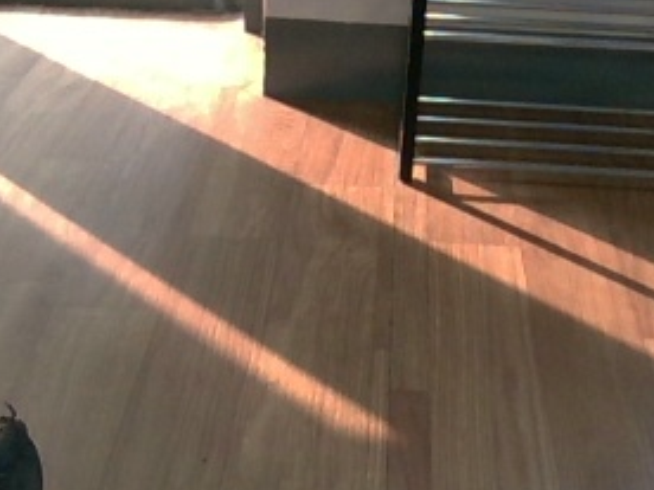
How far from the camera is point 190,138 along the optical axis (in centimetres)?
122.4

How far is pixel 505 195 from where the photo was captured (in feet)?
3.667

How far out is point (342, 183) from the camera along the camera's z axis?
1.128 metres

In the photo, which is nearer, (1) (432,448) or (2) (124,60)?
(1) (432,448)

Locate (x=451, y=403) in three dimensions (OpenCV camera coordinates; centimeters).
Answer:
(10.7, 13.7, 81.3)

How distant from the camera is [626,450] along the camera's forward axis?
772mm

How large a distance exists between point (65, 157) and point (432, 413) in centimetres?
60.7

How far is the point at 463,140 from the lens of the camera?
1233 mm

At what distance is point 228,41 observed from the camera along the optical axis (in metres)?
1.525

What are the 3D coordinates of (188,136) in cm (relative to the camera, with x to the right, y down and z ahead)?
(-18.0, -14.1, 123.0)

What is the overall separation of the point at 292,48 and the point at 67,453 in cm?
76.5

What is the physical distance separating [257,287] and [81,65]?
0.652 meters

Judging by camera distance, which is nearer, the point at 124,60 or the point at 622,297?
the point at 622,297

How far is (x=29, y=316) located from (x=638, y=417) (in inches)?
22.14

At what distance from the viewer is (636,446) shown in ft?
2.549

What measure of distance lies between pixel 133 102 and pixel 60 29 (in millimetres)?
335

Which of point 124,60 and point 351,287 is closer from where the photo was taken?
point 351,287

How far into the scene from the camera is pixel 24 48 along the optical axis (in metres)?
1.479

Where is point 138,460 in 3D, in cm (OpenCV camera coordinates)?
(-15.0, 17.2, 75.2)

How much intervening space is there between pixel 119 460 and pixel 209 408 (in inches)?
3.48

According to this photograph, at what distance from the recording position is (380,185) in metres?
1.125
